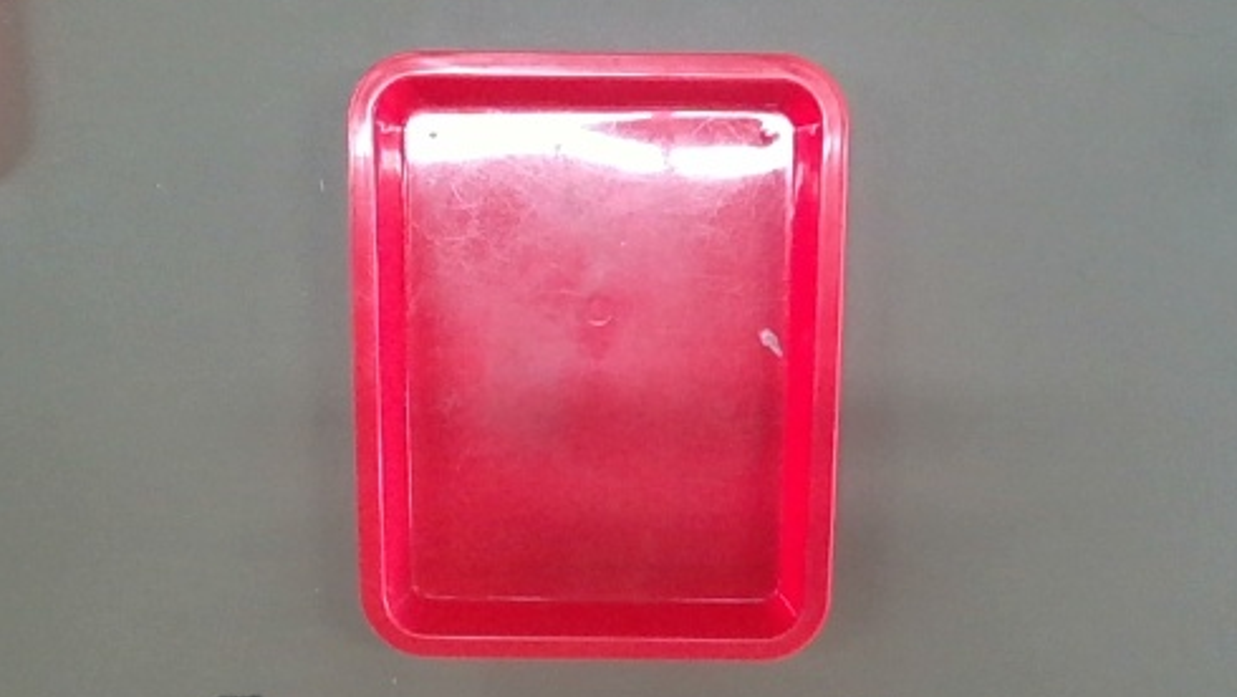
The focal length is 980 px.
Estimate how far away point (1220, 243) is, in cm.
55.1
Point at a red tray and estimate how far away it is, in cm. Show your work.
Position in the image: (602, 238)
Edge pixels: (592, 654), (598, 55)
Apparent size = sqrt((598 - 592)^2 + (654 - 55)^2) = 599 px
True size ≈ 32.9 cm
Distance = focal length * true size / apparent size = 980 * 32.9 / 599 = 53.8 cm
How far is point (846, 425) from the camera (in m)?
0.56
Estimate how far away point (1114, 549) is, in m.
0.57
